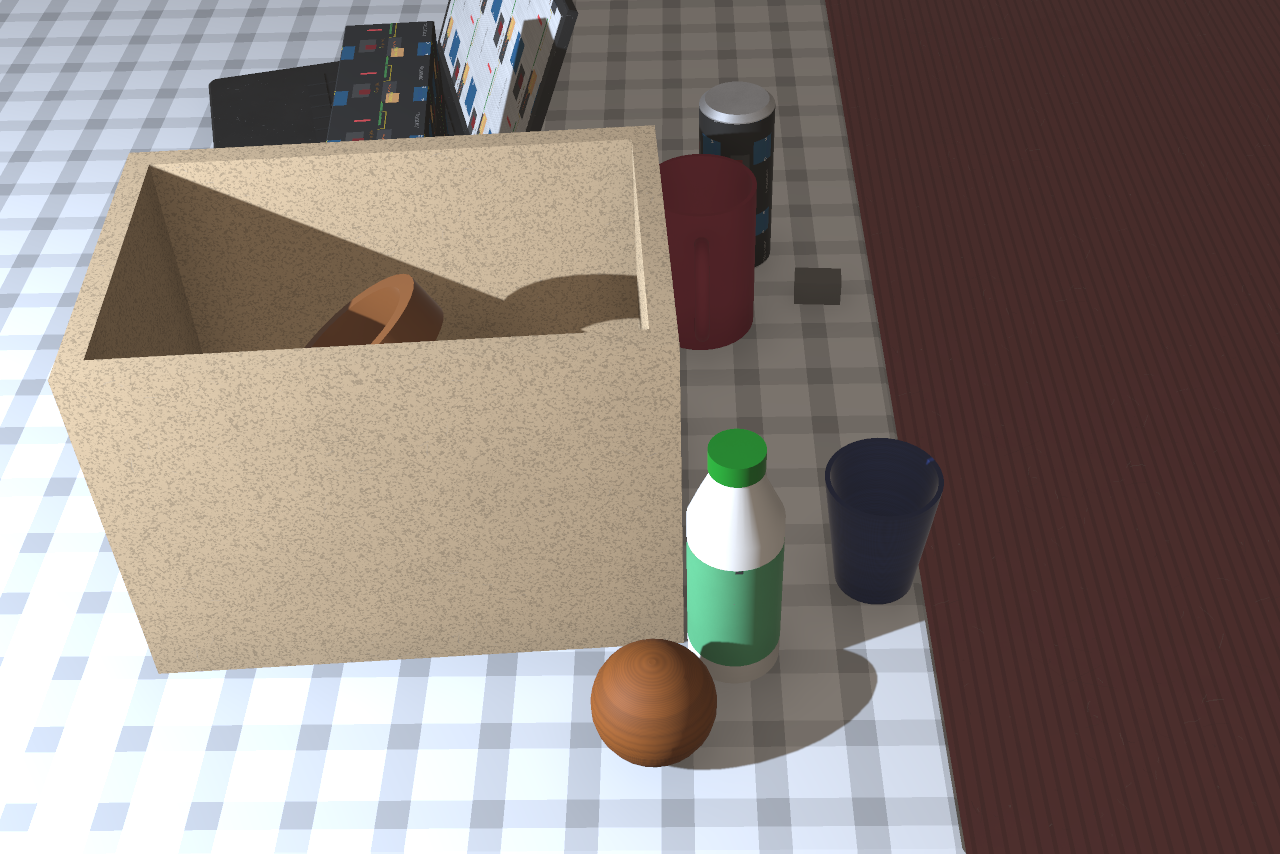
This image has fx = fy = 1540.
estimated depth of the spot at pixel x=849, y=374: 41.5 in
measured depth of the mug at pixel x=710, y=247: 40.1 in
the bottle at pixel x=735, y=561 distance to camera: 31.2 in
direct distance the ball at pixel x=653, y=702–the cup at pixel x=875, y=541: 6.5 in
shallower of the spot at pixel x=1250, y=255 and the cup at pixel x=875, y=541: The cup at pixel x=875, y=541
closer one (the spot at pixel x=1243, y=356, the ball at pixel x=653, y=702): The ball at pixel x=653, y=702
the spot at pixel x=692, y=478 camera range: 38.7 in
